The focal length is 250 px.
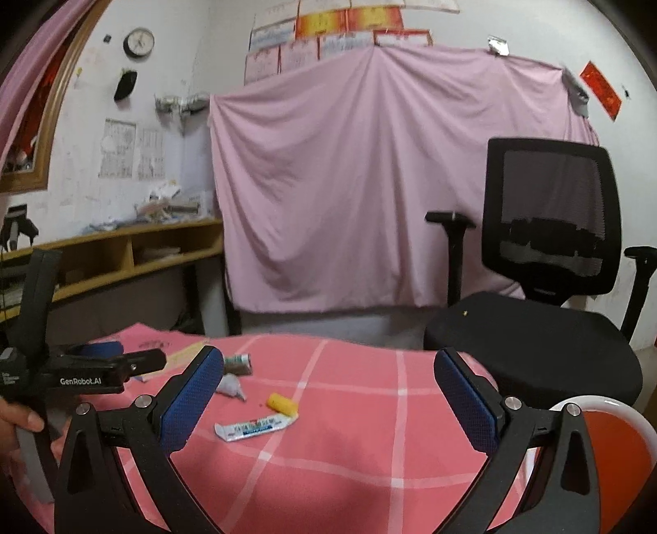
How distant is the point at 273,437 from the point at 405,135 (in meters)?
0.99

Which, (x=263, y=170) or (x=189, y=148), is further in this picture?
(x=189, y=148)

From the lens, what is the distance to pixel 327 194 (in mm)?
961

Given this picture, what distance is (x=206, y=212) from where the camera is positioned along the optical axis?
104.6cm

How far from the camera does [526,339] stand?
0.34 meters

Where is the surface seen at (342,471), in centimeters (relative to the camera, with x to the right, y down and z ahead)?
(1.2, 14.4, 14.3)

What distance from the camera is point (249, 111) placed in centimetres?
94.8

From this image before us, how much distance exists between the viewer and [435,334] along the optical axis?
1.339ft

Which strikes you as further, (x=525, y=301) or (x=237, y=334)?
(x=237, y=334)

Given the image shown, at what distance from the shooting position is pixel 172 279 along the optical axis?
116.3cm

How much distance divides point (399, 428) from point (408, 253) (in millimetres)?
763

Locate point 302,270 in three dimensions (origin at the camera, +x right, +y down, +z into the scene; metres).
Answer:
(-0.096, -0.015, 1.040)

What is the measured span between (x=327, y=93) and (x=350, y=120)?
176mm

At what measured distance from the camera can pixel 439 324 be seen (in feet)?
1.42

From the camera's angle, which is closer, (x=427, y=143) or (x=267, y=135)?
(x=427, y=143)

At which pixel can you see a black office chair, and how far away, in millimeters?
(542, 296), 558 millimeters

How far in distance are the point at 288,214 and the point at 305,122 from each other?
40.6cm

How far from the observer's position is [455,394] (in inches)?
3.21
